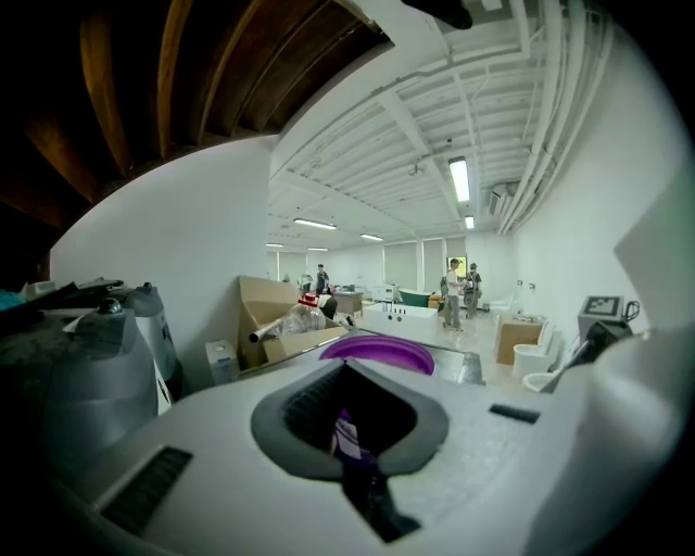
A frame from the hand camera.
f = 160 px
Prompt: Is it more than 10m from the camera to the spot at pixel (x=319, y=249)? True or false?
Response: false

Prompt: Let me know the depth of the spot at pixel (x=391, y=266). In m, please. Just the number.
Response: 5.45

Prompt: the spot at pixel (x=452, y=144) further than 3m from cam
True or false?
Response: false

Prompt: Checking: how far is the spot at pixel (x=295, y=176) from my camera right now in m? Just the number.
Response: 2.09

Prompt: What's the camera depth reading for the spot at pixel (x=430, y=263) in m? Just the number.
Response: 4.96

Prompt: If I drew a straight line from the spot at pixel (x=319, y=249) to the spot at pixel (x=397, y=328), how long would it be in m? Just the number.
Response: 4.14

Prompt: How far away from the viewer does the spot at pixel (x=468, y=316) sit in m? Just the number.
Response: 3.89

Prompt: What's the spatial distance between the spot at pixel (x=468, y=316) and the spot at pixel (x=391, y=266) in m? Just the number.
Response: 2.85

